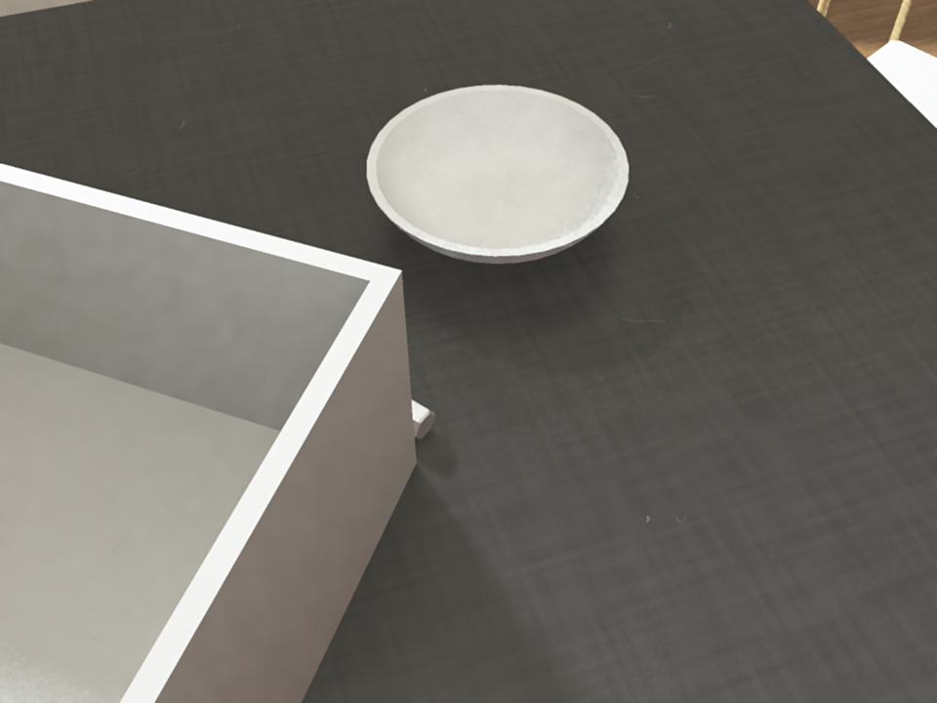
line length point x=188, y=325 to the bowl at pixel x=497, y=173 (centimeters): 13.4
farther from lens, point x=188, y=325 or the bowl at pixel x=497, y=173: bowl at pixel x=497, y=173
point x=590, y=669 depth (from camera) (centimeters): 24.3
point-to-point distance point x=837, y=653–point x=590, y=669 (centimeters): 6.0
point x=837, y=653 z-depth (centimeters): 24.5
